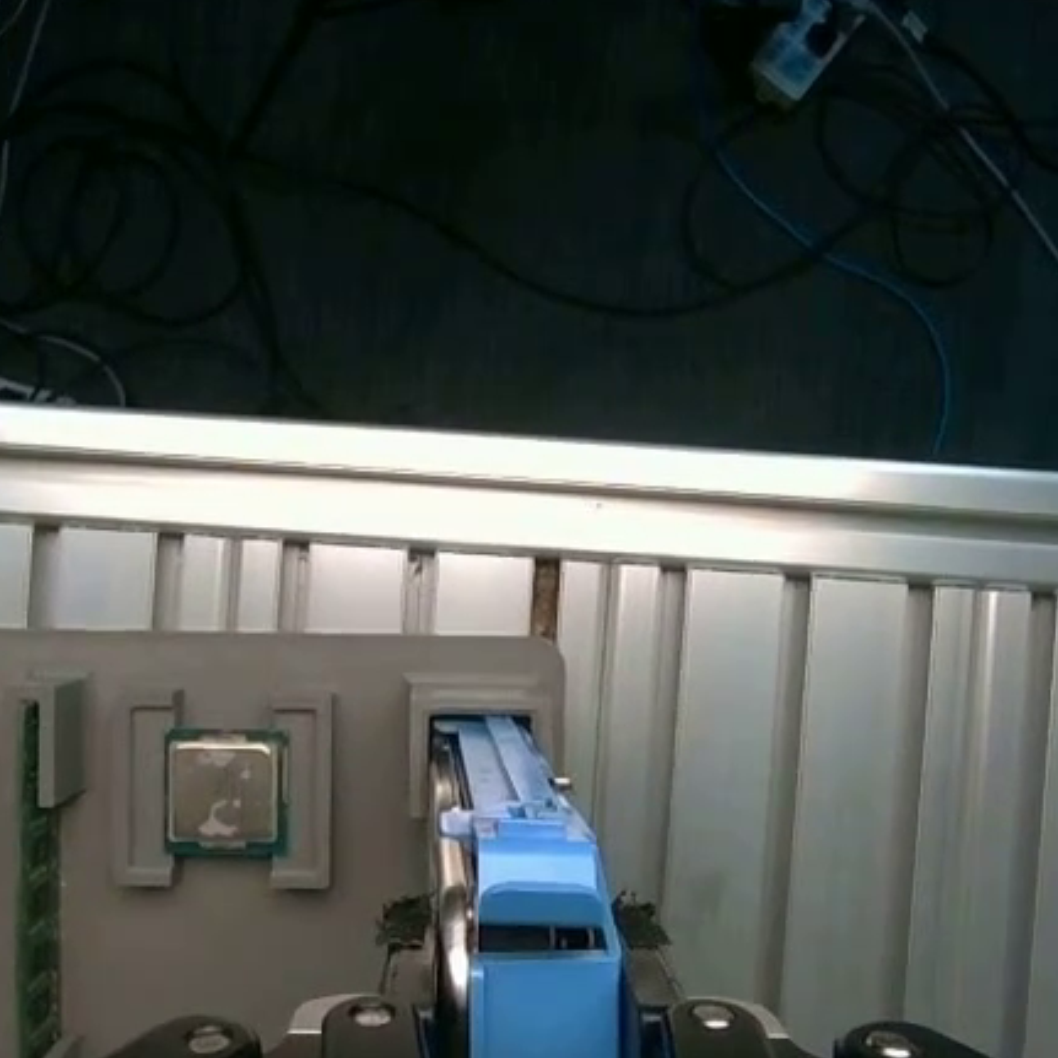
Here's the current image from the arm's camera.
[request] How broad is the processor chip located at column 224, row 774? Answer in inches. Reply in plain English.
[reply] Just about 1.4 inches.
